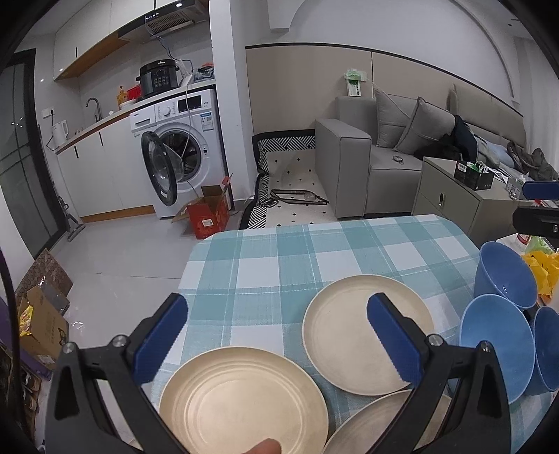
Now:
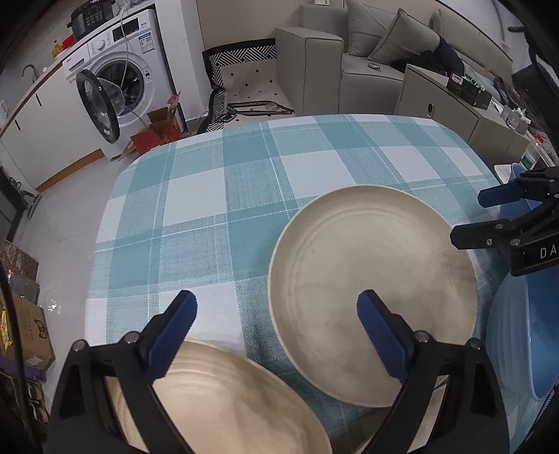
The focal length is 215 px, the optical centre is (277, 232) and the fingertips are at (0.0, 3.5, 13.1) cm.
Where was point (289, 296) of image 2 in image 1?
[313, 334]
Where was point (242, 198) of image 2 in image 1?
[289, 278]
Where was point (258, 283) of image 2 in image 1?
[296, 326]
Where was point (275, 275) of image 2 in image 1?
[306, 322]
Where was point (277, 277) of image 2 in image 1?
[308, 323]
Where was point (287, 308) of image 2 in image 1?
[312, 339]
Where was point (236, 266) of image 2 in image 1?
[284, 316]
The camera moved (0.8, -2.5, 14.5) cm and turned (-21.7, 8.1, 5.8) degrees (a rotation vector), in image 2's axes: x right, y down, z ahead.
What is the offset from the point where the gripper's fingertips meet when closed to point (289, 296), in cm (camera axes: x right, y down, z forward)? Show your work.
Same point in image 1: (313, 334)
Lens distortion: too large to triangulate
Depth by eye ≈ 16.4 cm
Right of the camera = (x - centre x) * depth / focal length = (289 - 277) * 16.4 / 215 = 0.9 cm
Down from the camera = (y - centre y) * depth / focal length = (296 - 232) * 16.4 / 215 = 4.9 cm
Offset = (right, down, depth) - fingertips = (0.9, 4.9, 16.4) - (0.0, 3.5, 13.1) = (0.9, 1.4, 3.3) cm
Would the fingertips close on that exact spot? no
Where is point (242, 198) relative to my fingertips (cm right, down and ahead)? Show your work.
Same point in image 1: (289, 278)
Lens distortion: too large to triangulate
Depth by eye ≈ 23.1 cm
Right of the camera = (x - centre x) * depth / focal length = (242 - 277) * 23.1 / 215 = -3.8 cm
Down from the camera = (y - centre y) * depth / focal length = (198 - 232) * 23.1 / 215 = -3.7 cm
Offset = (right, down, depth) - fingertips = (-3.8, -3.7, 23.1) - (0.0, 3.5, 13.1) = (-3.8, -7.2, 10.0) cm
Would the fingertips close on that exact spot? no
